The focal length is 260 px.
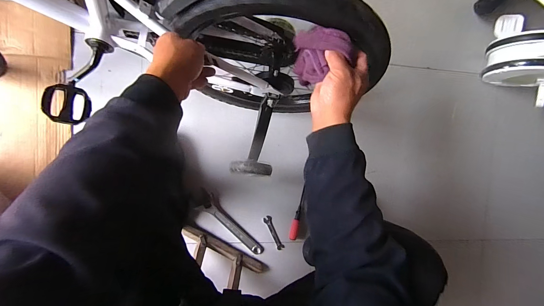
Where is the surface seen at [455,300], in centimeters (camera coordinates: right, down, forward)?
(71.5, 57.4, 102.3)

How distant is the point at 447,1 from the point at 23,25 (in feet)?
4.160

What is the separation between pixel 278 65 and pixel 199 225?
0.521m

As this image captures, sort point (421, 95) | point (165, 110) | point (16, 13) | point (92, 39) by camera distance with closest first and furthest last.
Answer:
point (165, 110) < point (92, 39) < point (16, 13) < point (421, 95)

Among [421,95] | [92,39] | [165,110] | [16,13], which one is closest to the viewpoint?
[165,110]

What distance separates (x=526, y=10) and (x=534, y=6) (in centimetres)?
2.1

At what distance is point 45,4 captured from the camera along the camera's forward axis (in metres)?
0.453

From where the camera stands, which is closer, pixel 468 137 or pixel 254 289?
pixel 254 289

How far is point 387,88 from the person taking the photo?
2.994 ft

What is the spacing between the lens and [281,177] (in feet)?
2.753

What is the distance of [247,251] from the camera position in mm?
833

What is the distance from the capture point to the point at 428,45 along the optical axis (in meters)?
0.950

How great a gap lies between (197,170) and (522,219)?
1.643 metres

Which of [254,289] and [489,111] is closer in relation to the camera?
[254,289]

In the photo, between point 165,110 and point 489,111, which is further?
point 489,111

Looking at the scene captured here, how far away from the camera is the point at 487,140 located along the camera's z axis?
0.933m

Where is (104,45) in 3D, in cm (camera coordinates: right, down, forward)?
(-30.8, -19.7, 48.5)

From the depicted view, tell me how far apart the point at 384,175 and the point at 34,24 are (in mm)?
1164

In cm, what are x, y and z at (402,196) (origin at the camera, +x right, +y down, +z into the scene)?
(47.8, 15.9, 96.1)

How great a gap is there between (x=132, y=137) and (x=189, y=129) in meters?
0.566

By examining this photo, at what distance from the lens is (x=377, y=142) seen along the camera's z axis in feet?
3.150

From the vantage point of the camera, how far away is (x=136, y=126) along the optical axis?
0.915 ft

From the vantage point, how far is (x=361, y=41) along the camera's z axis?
416 millimetres
